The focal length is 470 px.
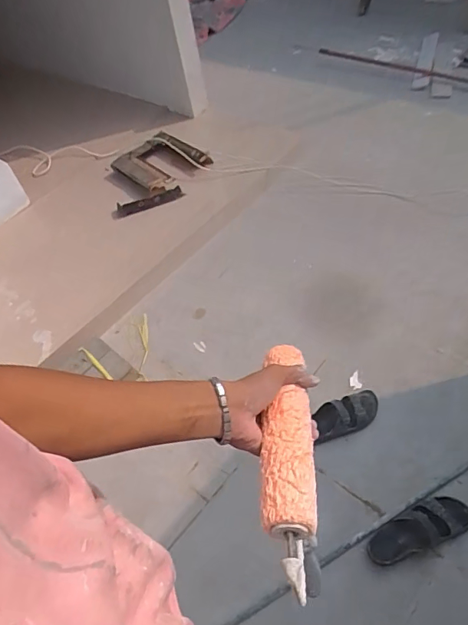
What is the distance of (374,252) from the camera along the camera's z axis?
2021mm

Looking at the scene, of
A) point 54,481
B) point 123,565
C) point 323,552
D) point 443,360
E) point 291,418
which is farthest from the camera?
point 443,360

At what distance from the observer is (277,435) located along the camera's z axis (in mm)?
498

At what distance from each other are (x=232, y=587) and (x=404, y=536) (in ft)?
1.571

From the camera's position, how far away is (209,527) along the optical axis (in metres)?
1.326

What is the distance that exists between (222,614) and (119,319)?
1.081 meters

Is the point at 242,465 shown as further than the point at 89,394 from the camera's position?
Yes

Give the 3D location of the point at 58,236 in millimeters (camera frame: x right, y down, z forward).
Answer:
(-785, -340, 2104)

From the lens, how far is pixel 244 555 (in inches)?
49.69

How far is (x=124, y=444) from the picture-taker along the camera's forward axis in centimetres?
44.2

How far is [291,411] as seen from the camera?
0.514 m

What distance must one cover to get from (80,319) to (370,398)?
44.72 inches

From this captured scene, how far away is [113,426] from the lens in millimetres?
436

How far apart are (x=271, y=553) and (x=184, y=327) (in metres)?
0.841

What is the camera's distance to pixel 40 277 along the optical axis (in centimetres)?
197.5

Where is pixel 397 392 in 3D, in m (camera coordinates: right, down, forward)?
(0.535, 0.264, 1.521)

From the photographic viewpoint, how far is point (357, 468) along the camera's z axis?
4.471ft

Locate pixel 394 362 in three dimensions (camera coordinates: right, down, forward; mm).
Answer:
(553, 174, 1600)

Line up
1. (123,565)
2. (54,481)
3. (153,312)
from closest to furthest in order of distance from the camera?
(54,481) < (123,565) < (153,312)

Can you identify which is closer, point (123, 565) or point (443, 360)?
point (123, 565)

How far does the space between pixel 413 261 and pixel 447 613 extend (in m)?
1.286

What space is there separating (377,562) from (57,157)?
2.194 meters

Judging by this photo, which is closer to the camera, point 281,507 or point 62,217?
point 281,507
